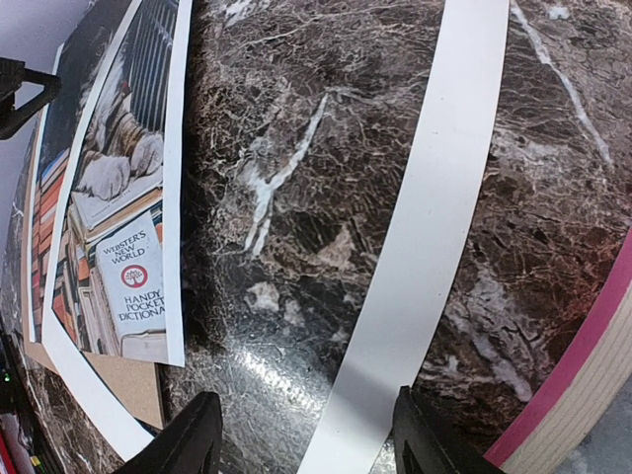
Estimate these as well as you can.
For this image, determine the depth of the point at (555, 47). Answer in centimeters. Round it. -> 8
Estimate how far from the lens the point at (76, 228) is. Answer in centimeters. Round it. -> 22
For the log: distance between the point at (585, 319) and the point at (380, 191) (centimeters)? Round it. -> 8
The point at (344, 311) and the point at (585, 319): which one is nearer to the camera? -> point at (585, 319)
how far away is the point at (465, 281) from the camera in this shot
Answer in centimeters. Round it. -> 10
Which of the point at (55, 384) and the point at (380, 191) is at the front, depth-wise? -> point at (380, 191)
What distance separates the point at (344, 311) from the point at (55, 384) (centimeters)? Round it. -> 31
